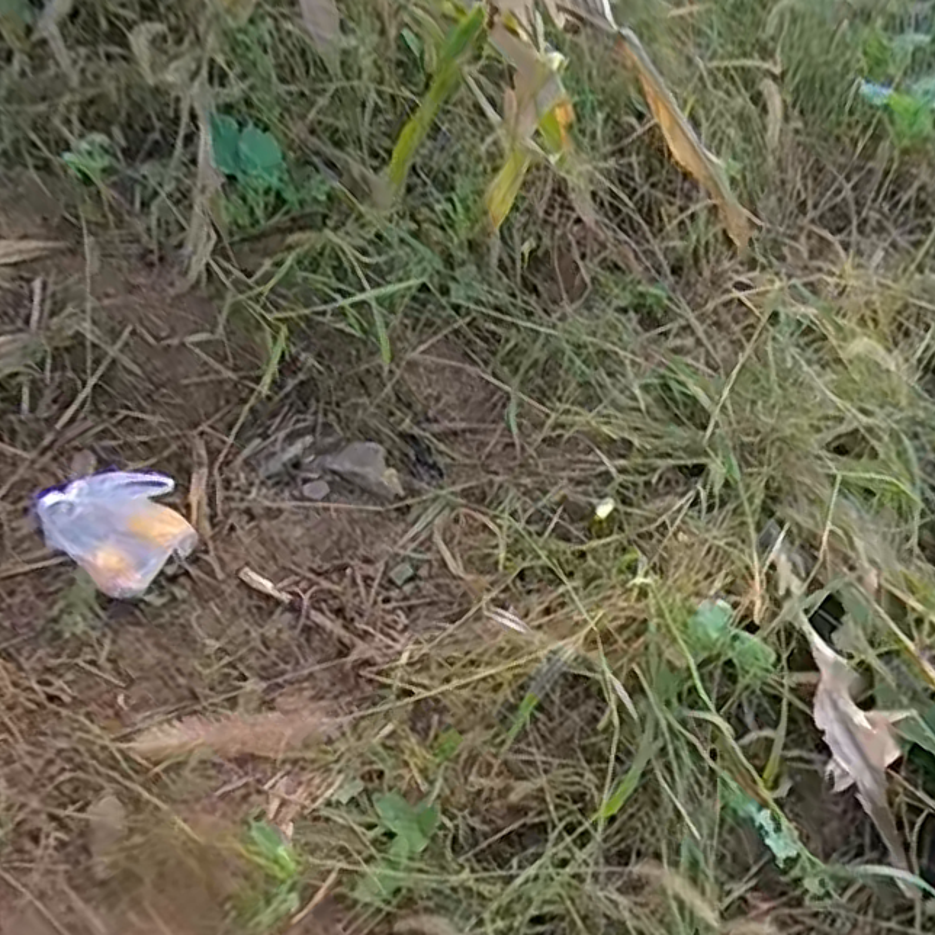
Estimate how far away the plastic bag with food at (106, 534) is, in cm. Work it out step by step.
Edge pixels: (42, 534), (198, 534)
Real size ≈ 22.9 cm
Size in the image = 198 - 42 = 156 px
Focal length ≈ 870 px
Depth = focal length * real size / size in the image = 870 * 22.9 / 156 = 127.7 cm
